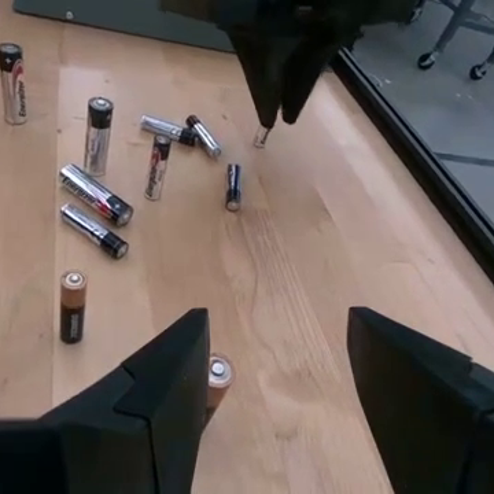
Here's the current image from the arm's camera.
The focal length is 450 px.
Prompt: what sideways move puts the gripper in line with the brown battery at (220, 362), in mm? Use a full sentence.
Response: The left/right gap between the gripper fingers and the brown battery at (220, 362) measures 16 mm to the left.

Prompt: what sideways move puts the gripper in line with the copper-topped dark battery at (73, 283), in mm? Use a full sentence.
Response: The left/right gap between the gripper fingers and the copper-topped dark battery at (73, 283) measures 75 mm to the left.

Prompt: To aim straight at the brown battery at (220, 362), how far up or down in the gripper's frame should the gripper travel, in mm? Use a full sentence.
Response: In the gripper's own frame, the brown battery at (220, 362)'s up/down displacement from the approach line is 40 mm down.

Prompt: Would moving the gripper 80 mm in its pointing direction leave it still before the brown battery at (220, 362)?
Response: No

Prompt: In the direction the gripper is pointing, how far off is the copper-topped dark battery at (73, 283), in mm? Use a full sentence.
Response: Only counting the approach direction, the copper-topped dark battery at (73, 283) is forward of the fingertip plane by 65 mm.

